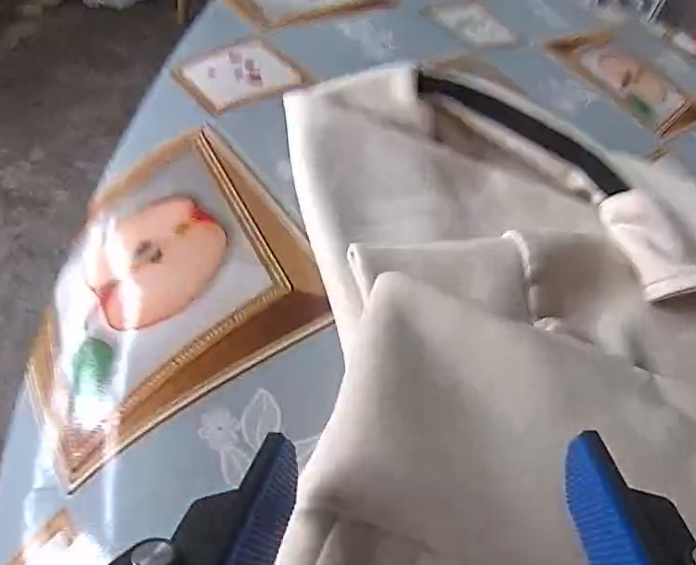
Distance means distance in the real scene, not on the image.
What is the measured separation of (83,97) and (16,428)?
977 mm

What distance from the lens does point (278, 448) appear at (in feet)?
0.360

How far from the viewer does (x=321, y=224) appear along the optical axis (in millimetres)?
233

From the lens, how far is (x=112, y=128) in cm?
95.5

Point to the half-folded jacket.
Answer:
[572,387]

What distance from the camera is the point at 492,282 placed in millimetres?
212

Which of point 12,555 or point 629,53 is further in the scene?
point 629,53

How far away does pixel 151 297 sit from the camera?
8.58 inches

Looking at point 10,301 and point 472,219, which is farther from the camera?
point 10,301

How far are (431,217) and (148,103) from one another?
0.586 ft

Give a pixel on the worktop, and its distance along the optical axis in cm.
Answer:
(202, 276), 22.4 cm

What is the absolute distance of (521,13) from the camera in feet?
1.493

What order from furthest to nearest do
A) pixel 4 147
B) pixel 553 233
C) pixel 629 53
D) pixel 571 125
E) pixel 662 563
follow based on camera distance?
pixel 4 147 → pixel 629 53 → pixel 571 125 → pixel 553 233 → pixel 662 563

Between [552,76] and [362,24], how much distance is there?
147mm

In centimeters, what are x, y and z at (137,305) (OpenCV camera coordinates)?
(-8.4, 0.8, 21.6)

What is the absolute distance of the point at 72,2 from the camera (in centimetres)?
121.4

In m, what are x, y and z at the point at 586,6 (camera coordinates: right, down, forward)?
(0.239, -0.294, 0.511)

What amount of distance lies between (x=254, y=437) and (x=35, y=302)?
0.677 m

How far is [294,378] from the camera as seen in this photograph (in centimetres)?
20.1
